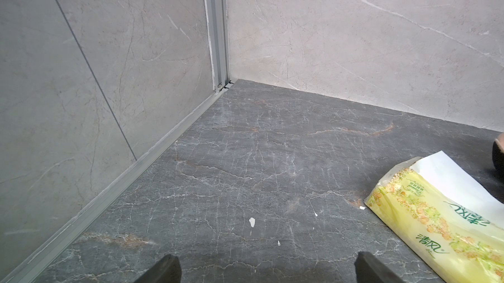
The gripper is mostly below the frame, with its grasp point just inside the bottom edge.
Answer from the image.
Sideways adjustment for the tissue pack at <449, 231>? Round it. right by 15 cm
